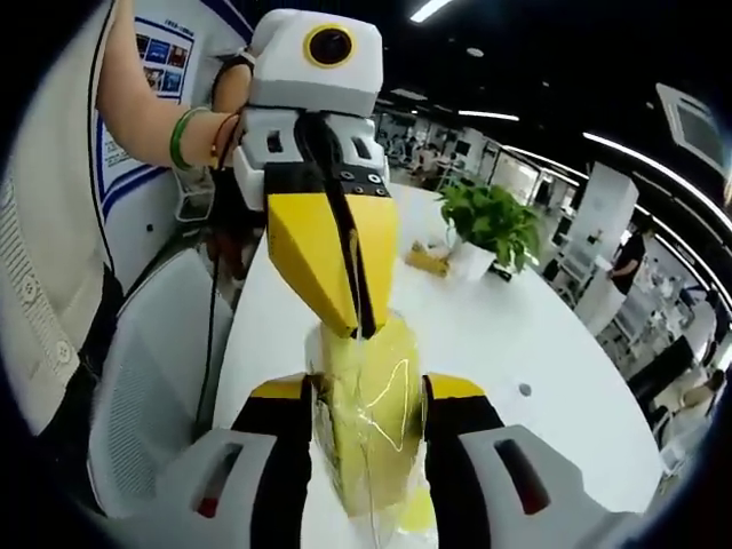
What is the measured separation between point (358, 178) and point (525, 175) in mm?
6427

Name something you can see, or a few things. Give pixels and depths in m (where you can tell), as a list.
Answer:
- potted plant (492, 223): 0.618 m
- yellow translucent silicone block (378, 446)
- white table (538, 332): 0.594 m
- white chair (149, 378)

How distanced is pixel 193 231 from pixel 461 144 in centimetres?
578.5

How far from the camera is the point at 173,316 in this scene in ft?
0.912

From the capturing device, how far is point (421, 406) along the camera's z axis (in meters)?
0.083

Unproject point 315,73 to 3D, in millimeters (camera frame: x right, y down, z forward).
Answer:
(-29, -110, 98)

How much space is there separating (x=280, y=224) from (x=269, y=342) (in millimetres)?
391

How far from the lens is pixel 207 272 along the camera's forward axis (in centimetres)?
38.0

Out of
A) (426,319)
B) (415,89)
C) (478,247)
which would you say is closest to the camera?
(426,319)

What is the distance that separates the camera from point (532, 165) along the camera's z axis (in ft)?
14.580

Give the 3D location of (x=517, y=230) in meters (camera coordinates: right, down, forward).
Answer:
(0.442, -0.120, 0.606)

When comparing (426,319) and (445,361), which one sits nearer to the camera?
(445,361)

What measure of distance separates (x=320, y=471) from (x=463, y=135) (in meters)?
6.375

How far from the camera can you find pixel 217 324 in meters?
0.384

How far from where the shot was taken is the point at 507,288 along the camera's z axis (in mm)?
777

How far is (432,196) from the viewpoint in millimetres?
1767

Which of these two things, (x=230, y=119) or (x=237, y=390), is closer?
(x=230, y=119)

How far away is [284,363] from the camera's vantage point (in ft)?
1.239
